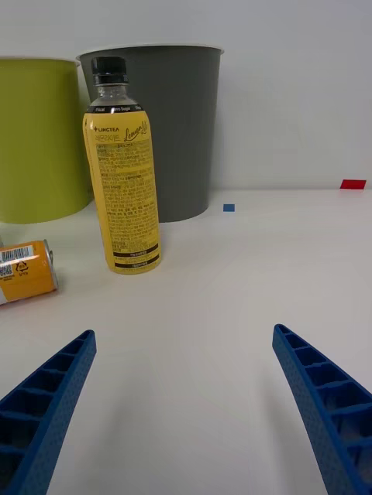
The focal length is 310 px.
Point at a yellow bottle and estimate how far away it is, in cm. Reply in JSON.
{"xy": [118, 138], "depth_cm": 26.4}
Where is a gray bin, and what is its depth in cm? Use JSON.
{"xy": [180, 95], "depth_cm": 38.0}
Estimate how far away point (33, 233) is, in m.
0.450
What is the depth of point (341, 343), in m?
0.233
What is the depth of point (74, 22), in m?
0.492
